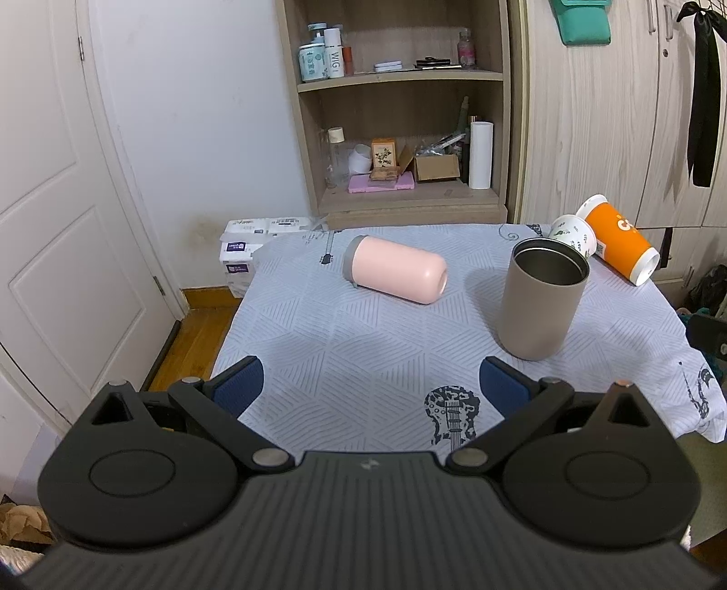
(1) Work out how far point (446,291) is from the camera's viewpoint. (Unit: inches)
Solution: 15.9 in or so.
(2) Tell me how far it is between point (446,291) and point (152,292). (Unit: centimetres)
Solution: That's roughly 131.8 cm.
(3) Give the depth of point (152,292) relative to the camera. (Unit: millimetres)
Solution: About 1239 mm from the camera.
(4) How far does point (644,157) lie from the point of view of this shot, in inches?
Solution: Roughly 23.3 in from the viewpoint.
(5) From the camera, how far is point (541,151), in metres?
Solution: About 0.635 m from the camera.
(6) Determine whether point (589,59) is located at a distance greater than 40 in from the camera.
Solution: no
